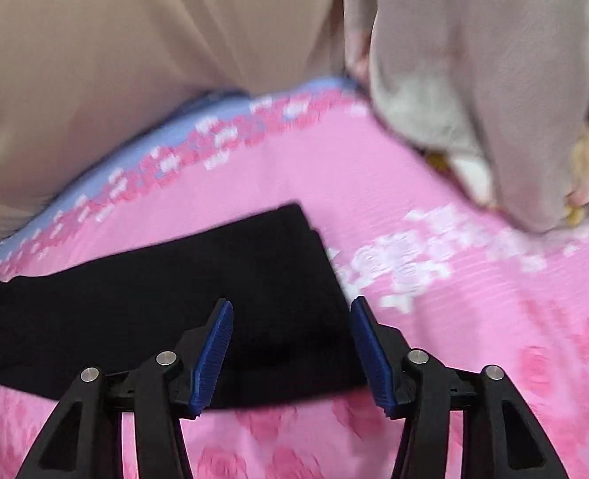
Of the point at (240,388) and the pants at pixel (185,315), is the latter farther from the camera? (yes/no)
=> yes
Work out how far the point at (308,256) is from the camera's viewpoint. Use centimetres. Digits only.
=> 19.0
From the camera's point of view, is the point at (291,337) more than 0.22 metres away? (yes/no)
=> no
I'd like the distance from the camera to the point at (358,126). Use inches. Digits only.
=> 11.6
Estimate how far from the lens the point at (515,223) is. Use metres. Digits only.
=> 0.211
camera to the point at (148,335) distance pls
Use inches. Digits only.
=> 7.1
